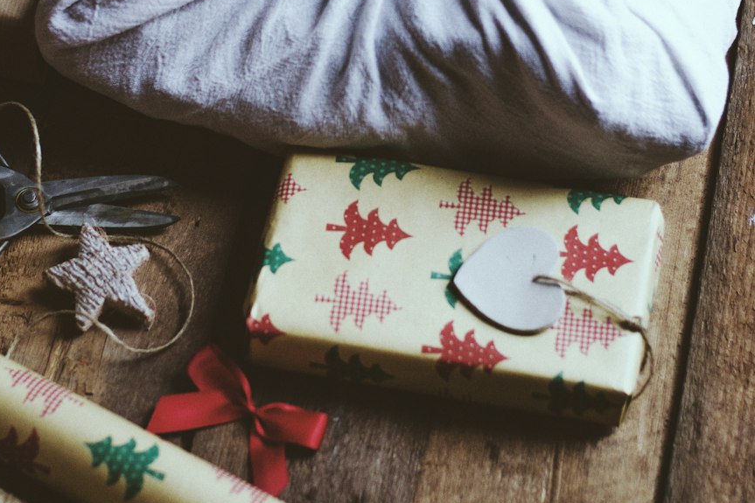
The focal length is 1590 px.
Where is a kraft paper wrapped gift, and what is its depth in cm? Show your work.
Pixel: (408, 300)
Edges: (262, 257), (646, 316)
Size in the image = √((646 − 262)² + (316 − 257)²) = 389 px
True size ≈ 16.2 cm
Distance = focal length × true size ÷ size in the image = 1590 × 16.2 ÷ 389 = 66.2 cm
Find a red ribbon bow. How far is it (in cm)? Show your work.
Pixel: (234, 405)
Edges: (164, 395), (317, 448)
Size in the image = √((317 − 164)² + (448 − 395)²) = 162 px
True size ≈ 6.9 cm
Distance = focal length × true size ÷ size in the image = 1590 × 6.9 ÷ 162 = 67.7 cm
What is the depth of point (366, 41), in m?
0.652
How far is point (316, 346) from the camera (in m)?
0.655
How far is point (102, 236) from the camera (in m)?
0.688
